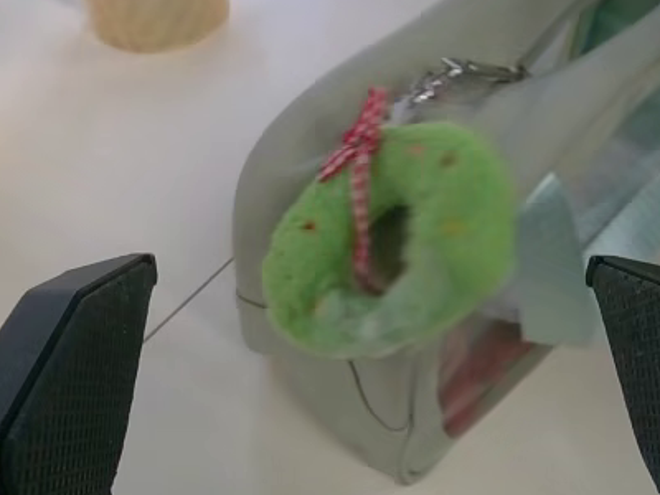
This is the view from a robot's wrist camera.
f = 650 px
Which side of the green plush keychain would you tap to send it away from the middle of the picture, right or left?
left
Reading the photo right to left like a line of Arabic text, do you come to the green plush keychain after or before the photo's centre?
before
